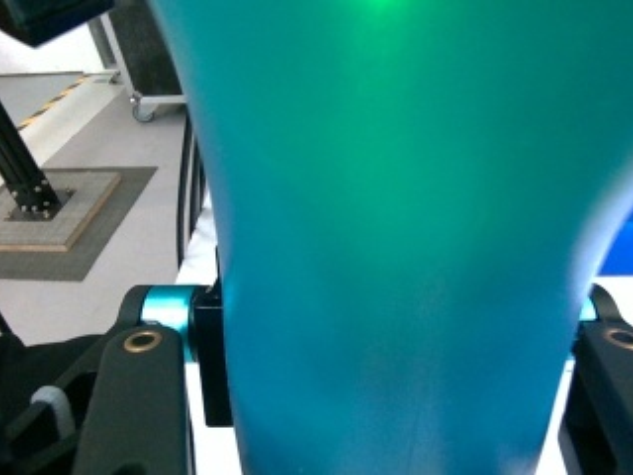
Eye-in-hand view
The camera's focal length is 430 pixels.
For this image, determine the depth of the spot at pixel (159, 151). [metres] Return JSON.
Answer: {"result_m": 2.06}
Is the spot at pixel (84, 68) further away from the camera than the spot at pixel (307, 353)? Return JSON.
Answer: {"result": true}
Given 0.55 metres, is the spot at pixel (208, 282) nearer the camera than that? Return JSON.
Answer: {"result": true}
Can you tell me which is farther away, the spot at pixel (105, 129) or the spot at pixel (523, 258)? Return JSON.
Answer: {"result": "spot at pixel (105, 129)"}
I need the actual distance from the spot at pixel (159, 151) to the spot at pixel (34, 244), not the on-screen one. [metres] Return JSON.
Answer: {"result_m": 0.74}
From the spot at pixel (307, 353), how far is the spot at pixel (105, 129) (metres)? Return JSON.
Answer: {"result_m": 2.60}
